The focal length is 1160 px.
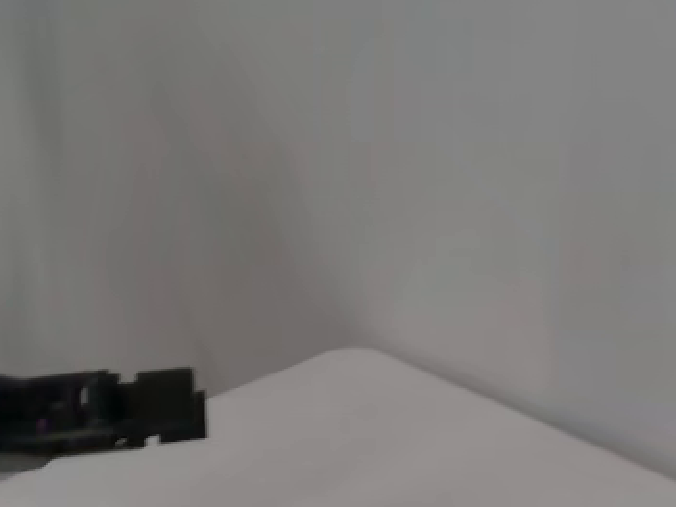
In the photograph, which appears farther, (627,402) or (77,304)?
(77,304)

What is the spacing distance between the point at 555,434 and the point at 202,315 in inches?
17.16

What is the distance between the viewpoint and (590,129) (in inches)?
23.08

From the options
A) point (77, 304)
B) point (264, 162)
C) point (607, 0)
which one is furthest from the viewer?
point (77, 304)

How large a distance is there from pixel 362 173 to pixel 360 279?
0.270ft

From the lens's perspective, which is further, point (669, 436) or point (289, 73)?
point (289, 73)

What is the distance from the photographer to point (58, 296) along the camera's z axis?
4.288 feet

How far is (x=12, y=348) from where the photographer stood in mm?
1488

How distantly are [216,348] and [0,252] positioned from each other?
0.479m

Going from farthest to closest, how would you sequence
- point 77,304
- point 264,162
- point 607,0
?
point 77,304, point 264,162, point 607,0

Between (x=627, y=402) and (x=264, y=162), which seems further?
(x=264, y=162)

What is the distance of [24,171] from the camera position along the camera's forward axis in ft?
4.170

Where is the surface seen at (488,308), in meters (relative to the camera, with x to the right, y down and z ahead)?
(0.092, 0.034, 0.703)

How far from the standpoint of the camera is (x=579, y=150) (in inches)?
23.51

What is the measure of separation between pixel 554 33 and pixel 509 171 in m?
0.092

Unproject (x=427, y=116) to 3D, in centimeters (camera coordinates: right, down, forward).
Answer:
(5.3, -8.2, 69.3)

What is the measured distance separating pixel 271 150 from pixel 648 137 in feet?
1.176

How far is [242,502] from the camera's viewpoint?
0.667m

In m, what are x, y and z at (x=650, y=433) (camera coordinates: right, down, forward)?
(0.169, 0.098, 0.620)

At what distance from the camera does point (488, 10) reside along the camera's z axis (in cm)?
62.2

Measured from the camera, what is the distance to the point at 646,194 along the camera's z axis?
1.865 feet

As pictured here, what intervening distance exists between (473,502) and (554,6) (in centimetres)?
26.6

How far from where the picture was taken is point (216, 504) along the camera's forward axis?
0.669 meters
